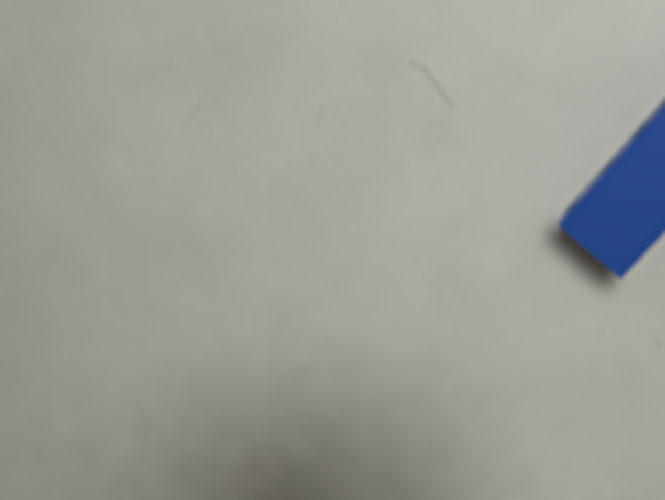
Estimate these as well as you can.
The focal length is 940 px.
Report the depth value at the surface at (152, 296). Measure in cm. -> around 36.7 cm
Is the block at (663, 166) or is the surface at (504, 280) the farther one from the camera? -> the surface at (504, 280)
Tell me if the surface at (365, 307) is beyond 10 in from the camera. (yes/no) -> yes
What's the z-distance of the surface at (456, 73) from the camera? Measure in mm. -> around 315 mm
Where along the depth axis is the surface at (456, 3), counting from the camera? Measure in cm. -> around 31.0 cm
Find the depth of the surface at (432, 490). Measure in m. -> around 0.350 m
